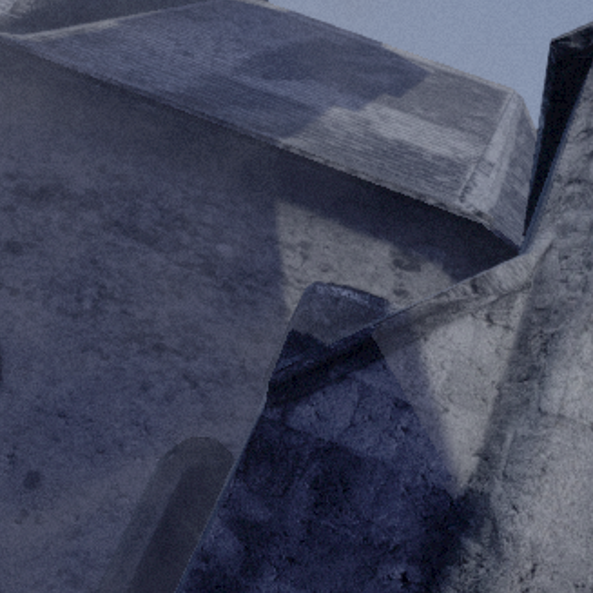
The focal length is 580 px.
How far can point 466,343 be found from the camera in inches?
119

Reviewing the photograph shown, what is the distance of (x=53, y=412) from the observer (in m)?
6.60

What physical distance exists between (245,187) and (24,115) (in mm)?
2878

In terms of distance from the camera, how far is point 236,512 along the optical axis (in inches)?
112

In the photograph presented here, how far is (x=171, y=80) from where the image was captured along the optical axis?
771cm

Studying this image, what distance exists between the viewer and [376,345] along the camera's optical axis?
9.76ft

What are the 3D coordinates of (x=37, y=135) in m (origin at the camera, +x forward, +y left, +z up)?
(7.53, 3.00, 1.92)

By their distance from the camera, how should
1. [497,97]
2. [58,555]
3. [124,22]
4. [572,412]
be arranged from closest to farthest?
1. [572,412]
2. [58,555]
3. [124,22]
4. [497,97]

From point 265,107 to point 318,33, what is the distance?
4378mm

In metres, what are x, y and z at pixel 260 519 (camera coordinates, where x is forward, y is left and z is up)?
(2.84, 0.15, -1.07)

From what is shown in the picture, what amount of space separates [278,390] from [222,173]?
463 centimetres

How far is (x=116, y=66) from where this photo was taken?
774cm

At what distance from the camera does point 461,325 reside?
3.04 meters

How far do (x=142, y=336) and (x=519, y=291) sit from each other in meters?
4.61

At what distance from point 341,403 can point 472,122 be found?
7171mm

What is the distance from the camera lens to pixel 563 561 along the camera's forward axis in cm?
243

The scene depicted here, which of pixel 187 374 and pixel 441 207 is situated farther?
pixel 187 374

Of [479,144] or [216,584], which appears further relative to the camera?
[479,144]

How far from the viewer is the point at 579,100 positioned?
3.43 meters

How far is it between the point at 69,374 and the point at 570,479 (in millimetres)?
5519

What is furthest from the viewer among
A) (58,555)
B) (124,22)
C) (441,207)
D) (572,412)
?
(124,22)

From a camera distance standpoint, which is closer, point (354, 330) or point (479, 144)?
point (354, 330)

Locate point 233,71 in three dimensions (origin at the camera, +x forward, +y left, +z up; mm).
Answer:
(8426, 817, 3157)
